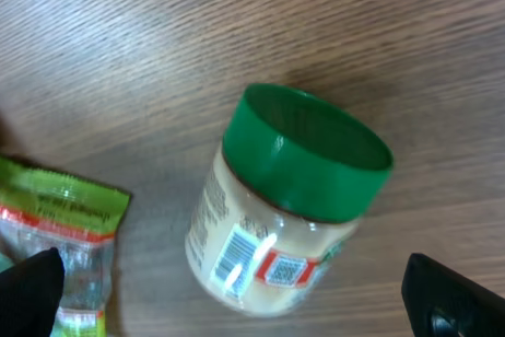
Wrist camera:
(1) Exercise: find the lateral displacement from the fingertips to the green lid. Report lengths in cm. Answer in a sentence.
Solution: To line the gripper up with the green lid, it needs to move 2.4cm to the right.
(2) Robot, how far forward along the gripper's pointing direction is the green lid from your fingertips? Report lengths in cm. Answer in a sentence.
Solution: The green lid lies ahead of the gripper tips, along the gripper axis, by 3.1cm.
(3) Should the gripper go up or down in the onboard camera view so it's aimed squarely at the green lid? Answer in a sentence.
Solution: In the camera picture, the jaws need to travel toward the green lid by going up.
